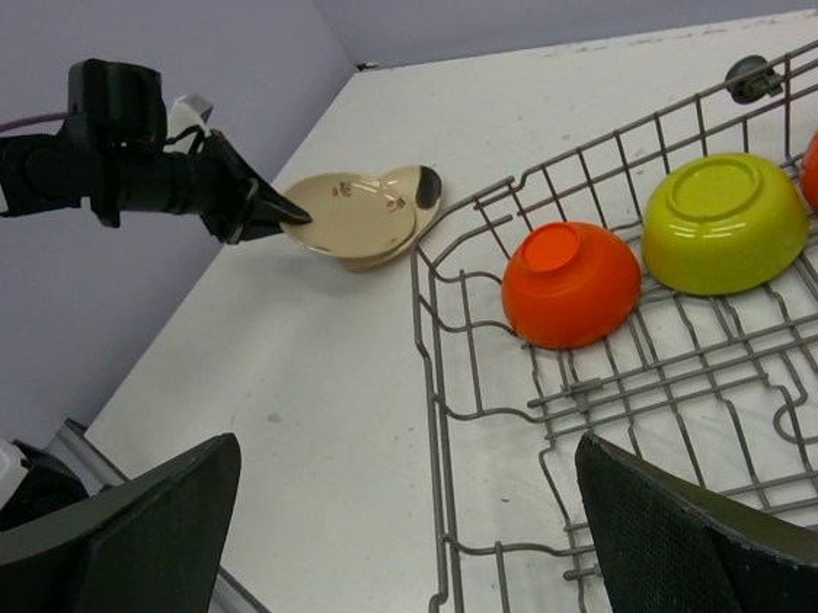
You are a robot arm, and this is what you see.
L/R of the rack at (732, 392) w.r.t. gripper: right
the rack distance along gripper axis: 142 millimeters
